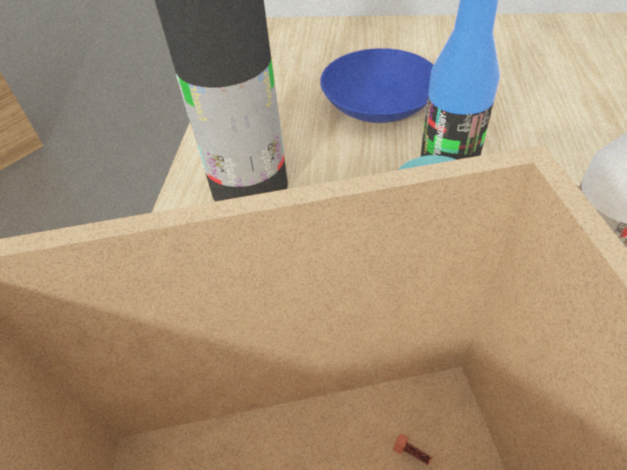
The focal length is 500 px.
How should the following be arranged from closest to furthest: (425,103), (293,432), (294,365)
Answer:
(294,365) → (293,432) → (425,103)

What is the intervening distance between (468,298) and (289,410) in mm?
166

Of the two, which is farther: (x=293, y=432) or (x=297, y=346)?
(x=293, y=432)

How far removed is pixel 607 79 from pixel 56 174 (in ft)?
5.772

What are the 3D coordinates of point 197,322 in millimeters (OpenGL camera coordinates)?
(-68, -51, -293)

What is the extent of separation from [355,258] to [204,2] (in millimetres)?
234

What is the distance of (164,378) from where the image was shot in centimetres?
33.4

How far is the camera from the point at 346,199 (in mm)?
241

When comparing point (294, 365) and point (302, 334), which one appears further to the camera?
point (294, 365)

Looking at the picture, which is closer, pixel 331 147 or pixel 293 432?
pixel 293 432

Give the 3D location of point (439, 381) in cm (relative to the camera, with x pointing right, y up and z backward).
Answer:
(10.1, -11.8, -40.2)

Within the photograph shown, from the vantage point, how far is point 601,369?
22.2cm

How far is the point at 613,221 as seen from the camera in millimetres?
353

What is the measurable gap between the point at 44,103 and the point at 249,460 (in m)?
2.209

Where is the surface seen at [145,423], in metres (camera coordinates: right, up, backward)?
(-0.126, -0.142, -0.377)

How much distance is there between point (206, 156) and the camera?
1.630 feet

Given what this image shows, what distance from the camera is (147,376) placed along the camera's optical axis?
327 millimetres

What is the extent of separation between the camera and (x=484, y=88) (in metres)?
0.431

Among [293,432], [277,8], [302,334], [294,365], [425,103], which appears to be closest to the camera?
[302,334]

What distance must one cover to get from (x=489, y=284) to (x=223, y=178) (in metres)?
0.290

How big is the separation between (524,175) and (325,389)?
228mm

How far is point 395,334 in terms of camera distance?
1.144ft

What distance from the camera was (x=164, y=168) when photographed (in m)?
1.807
